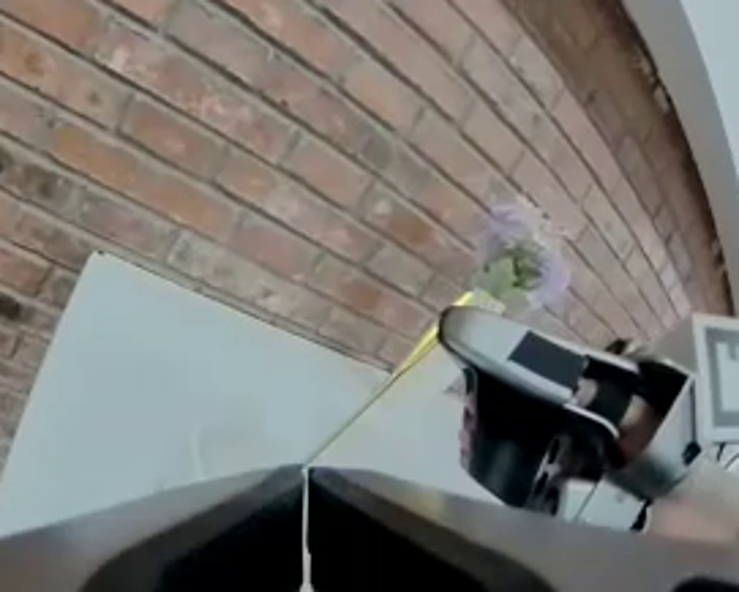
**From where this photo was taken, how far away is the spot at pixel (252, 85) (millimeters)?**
Roughly 411 mm

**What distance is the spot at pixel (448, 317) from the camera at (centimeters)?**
Roughly 23.9 cm

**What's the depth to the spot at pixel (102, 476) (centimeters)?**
Roughly 23.3 cm

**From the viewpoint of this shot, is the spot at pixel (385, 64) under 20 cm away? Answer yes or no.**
No

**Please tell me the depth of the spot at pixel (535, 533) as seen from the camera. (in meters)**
Roughly 0.075 m

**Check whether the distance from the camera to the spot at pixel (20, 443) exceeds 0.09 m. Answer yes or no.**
Yes

